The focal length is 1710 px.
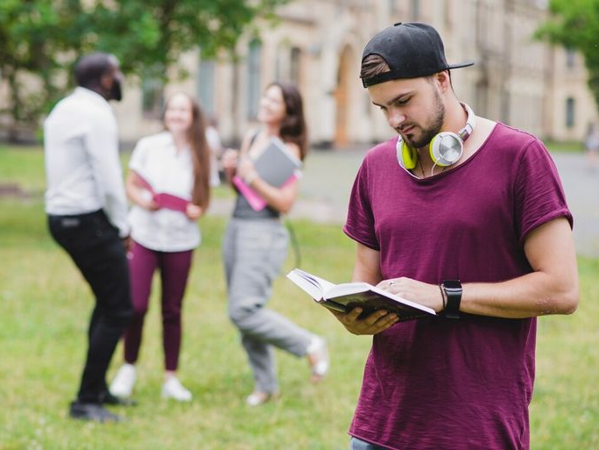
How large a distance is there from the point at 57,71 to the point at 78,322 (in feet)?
33.9

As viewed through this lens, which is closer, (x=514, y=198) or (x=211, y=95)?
(x=514, y=198)

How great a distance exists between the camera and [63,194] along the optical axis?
10.7 metres

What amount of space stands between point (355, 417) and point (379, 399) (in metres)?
0.14

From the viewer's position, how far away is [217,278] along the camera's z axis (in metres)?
21.3

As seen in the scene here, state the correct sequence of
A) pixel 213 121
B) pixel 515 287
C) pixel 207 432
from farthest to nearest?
pixel 213 121 > pixel 207 432 > pixel 515 287

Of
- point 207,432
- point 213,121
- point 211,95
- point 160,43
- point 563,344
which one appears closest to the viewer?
point 207,432

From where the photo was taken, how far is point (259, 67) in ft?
247

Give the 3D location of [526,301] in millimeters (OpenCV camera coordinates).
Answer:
(649, 218, 4877)

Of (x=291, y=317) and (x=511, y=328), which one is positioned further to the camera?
(x=291, y=317)

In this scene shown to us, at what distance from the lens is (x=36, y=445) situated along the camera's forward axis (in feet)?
33.6

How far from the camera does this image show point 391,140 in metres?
5.53

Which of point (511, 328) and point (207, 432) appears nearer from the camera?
point (511, 328)

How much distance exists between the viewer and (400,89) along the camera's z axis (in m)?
4.89

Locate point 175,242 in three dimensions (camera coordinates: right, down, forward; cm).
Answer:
(-89, 13, 1228)

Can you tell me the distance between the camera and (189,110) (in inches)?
499

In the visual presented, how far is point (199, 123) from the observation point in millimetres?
12713

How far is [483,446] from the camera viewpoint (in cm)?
503

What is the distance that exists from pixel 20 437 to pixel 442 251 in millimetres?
6035

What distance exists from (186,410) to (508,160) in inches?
285

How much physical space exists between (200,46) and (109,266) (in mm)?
16874

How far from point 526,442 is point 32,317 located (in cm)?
1243

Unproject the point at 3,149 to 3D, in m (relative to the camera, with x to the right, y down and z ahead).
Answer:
(-10.02, -2.54, 57.57)
